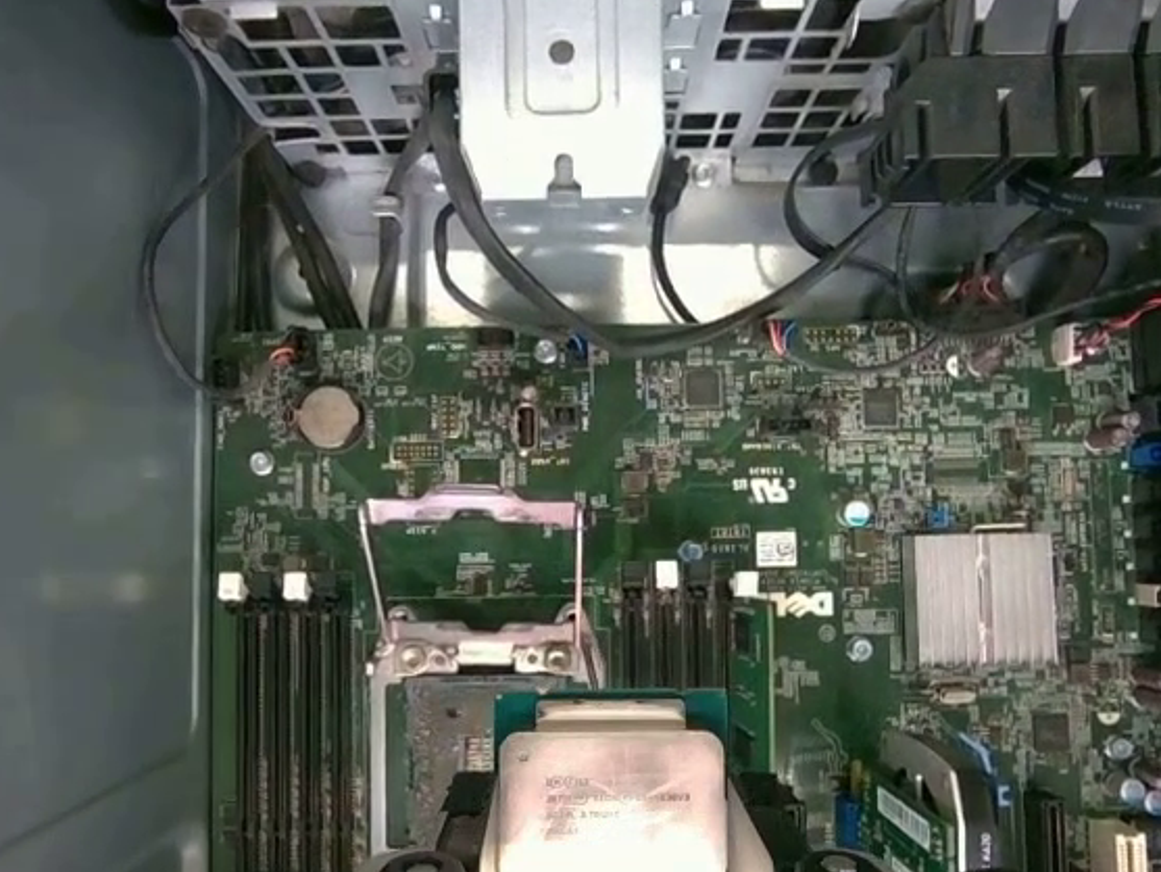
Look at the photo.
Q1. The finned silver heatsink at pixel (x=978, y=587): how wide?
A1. To grasp the finned silver heatsink at pixel (x=978, y=587), the gripper must open about 46 mm.

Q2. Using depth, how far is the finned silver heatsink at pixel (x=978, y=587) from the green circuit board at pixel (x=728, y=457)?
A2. A straight line from the finned silver heatsink at pixel (x=978, y=587) to the green circuit board at pixel (x=728, y=457) would be 87 mm long.

